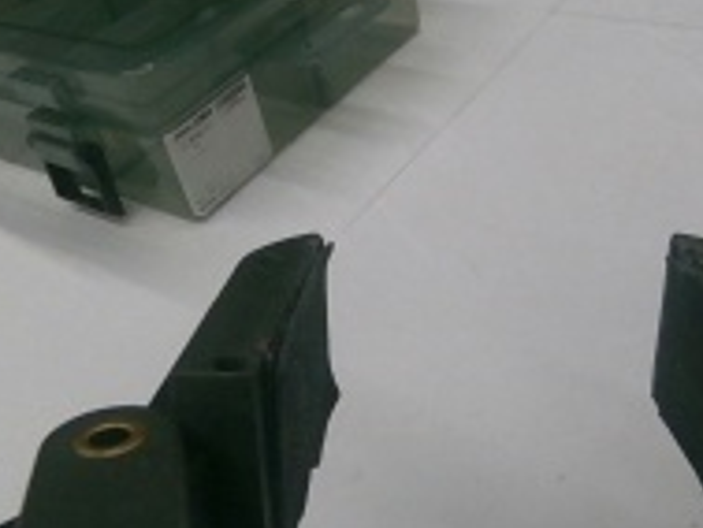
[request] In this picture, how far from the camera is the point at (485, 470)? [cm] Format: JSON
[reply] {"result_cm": 16.0}
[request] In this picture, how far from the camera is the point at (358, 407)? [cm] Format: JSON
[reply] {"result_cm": 17.9}
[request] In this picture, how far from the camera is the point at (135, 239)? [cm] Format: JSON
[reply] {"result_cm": 24.4}
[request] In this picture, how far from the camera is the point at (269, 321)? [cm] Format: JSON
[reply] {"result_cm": 8.2}
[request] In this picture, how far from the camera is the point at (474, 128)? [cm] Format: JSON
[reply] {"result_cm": 25.1}
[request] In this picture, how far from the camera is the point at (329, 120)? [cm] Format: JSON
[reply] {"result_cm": 27.2}
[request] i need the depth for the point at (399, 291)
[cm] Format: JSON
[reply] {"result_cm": 20.4}
